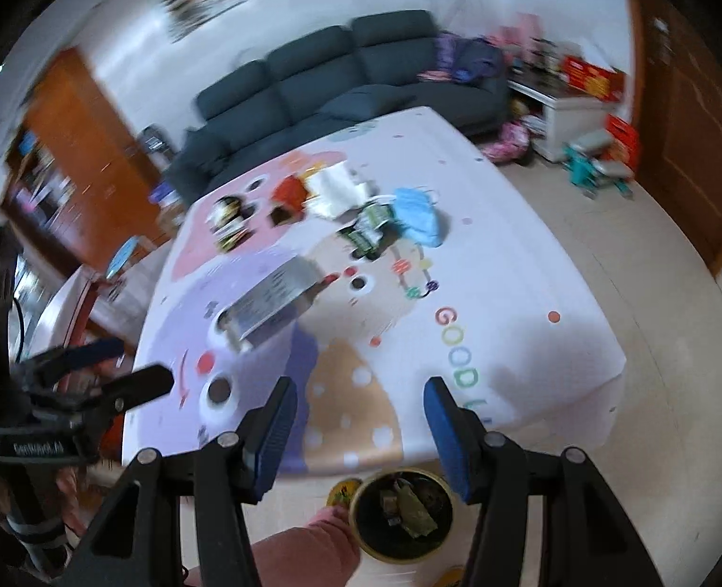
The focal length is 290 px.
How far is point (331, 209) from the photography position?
363mm

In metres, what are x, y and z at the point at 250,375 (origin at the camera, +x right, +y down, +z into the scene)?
(-0.122, 0.089, 0.294)

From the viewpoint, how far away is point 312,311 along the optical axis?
31.8cm

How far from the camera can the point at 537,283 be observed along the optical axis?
0.819 ft

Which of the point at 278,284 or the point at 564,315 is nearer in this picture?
the point at 564,315

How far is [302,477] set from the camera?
0.750ft

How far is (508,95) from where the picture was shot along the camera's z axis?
1.210m

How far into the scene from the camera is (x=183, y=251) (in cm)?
52.7

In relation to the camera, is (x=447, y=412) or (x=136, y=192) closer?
(x=447, y=412)

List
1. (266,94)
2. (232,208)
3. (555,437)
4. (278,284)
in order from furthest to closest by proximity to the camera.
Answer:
(266,94) → (555,437) → (232,208) → (278,284)

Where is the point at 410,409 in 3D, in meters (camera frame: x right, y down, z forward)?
(0.041, 0.096, 0.224)

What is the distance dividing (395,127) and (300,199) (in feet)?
0.932

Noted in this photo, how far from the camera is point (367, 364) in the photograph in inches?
10.26

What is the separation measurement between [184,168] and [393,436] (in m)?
1.774

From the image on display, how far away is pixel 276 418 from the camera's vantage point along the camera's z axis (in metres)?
0.089

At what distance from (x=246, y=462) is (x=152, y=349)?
44.6 cm

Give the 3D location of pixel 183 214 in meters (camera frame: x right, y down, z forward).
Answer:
(-1.348, -0.616, 1.849)

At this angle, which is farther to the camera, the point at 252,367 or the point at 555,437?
the point at 555,437

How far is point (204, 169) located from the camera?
1.488 metres

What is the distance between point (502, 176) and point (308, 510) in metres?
1.017

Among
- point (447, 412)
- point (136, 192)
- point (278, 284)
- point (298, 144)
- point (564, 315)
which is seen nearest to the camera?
point (447, 412)

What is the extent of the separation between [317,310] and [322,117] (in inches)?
65.22

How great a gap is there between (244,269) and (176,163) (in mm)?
1476
